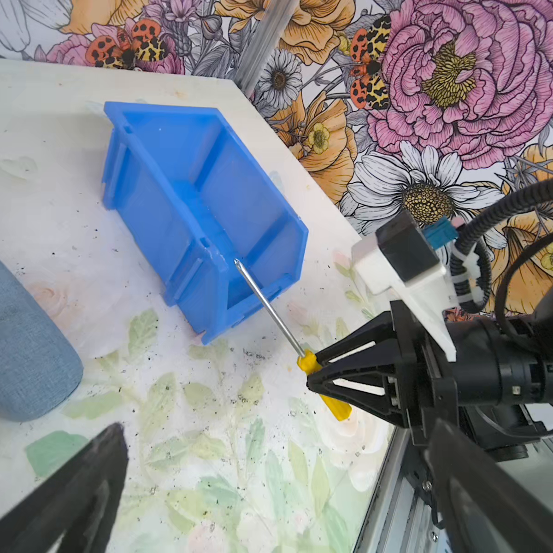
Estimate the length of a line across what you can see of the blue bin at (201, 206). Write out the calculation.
True span ≈ 17.5 cm
Edge pixels: (135, 239), (252, 156)
Span in pixels = √((252 - 135)² + (239 - 156)²) = 143 px
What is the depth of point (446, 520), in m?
0.090
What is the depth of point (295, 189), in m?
0.652
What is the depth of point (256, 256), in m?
0.447
